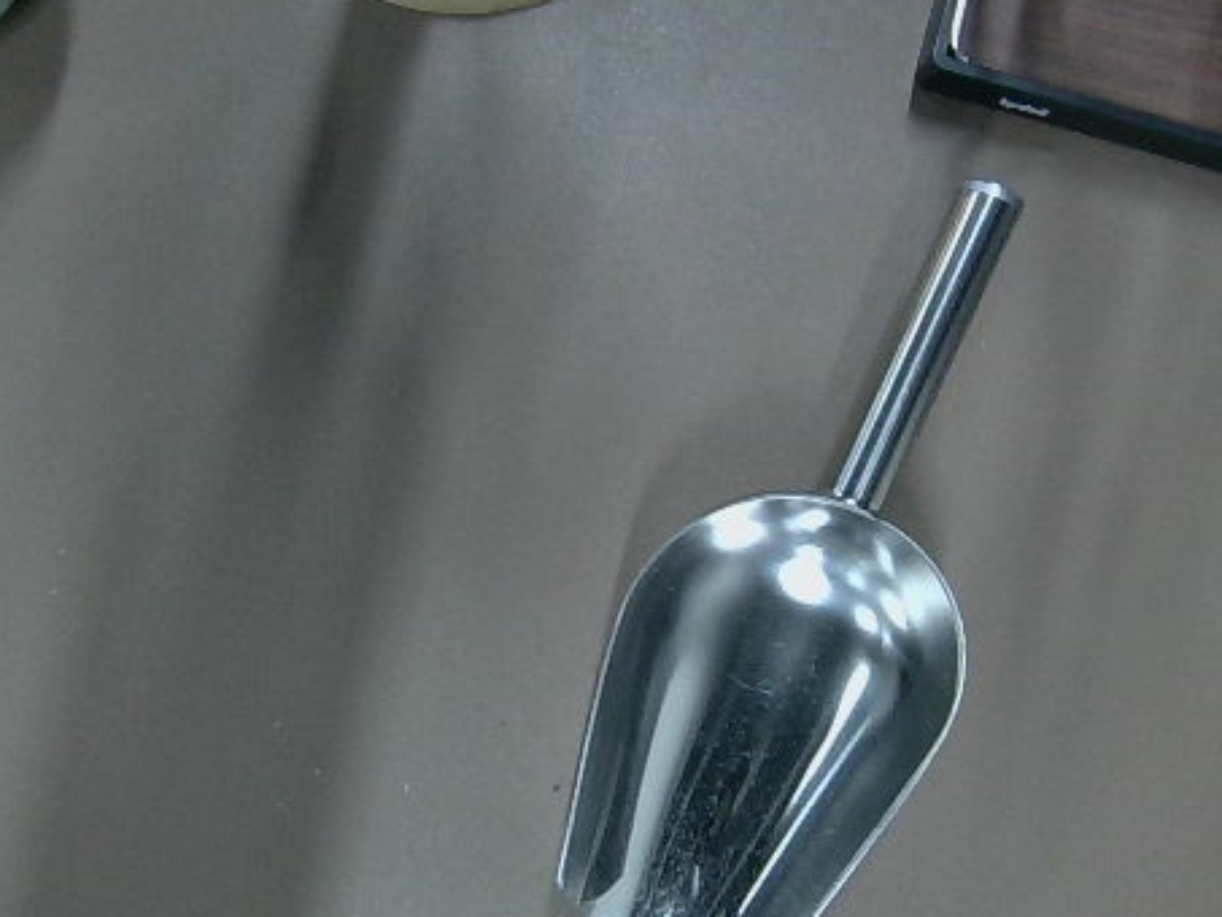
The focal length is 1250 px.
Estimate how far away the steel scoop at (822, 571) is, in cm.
34.5
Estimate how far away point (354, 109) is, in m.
0.382
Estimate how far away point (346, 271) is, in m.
0.381
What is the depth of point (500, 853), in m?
0.380
